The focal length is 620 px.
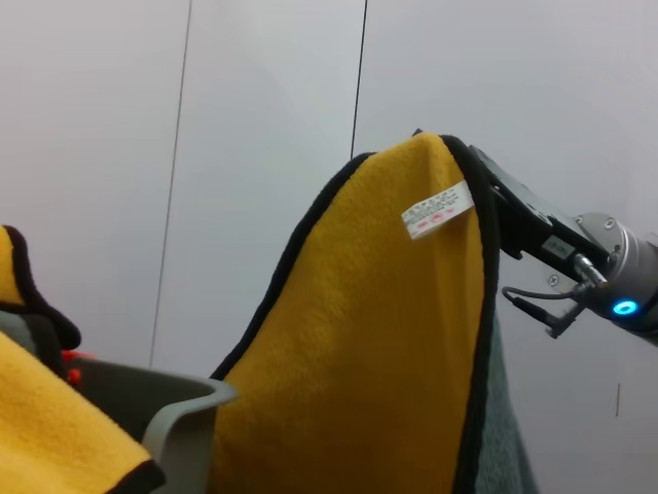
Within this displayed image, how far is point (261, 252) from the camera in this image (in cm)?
73.9

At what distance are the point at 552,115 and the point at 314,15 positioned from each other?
1.139 feet

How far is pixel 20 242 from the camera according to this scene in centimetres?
34.5

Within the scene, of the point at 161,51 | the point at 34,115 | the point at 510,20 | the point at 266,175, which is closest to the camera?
the point at 34,115

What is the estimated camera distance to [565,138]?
846mm

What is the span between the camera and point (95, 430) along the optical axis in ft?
0.646

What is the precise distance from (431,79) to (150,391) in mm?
723

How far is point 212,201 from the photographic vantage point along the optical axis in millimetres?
662

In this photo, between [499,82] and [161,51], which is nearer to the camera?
[161,51]

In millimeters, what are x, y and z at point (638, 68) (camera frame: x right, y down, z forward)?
(414, -237, 827)

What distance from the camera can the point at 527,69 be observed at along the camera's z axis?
0.870 metres

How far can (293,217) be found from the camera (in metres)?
0.797

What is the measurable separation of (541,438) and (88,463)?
0.739 meters

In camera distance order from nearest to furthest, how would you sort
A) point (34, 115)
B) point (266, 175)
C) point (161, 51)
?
point (34, 115) → point (161, 51) → point (266, 175)

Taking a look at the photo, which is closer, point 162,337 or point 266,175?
point 162,337

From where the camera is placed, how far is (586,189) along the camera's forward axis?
83.1 centimetres

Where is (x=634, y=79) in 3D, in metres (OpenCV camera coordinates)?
(0.409, -0.222, 0.827)

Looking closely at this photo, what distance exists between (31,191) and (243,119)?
28.0 cm

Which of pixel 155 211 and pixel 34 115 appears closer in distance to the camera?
pixel 34 115

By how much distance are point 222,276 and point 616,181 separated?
0.523 meters

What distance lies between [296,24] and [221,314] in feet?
1.251

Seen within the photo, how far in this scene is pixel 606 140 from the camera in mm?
830

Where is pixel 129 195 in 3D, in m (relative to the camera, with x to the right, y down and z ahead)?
(-0.172, -0.049, 0.561)
